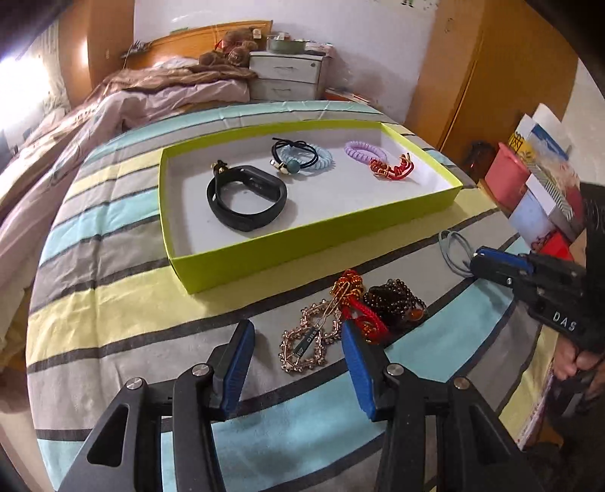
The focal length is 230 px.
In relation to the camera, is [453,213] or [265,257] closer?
[265,257]

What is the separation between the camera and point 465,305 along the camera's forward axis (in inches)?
5.80

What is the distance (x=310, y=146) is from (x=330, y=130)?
0.174 feet

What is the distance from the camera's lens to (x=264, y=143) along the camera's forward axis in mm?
225

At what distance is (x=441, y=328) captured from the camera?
135 millimetres

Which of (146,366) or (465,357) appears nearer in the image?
(146,366)

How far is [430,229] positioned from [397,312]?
0.369ft

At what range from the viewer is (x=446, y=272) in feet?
0.541

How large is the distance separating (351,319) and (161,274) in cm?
12.2

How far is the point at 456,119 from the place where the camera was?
642 millimetres

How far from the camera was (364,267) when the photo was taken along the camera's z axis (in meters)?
0.158

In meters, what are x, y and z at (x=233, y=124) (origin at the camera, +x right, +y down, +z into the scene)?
(-0.096, -0.204, 0.283)

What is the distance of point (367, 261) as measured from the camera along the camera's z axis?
162mm

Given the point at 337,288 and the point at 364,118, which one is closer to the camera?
the point at 337,288

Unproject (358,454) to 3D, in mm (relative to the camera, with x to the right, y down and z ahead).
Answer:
(30, 97, 87)

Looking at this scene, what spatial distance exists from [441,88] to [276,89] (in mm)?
865

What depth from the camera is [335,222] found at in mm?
138
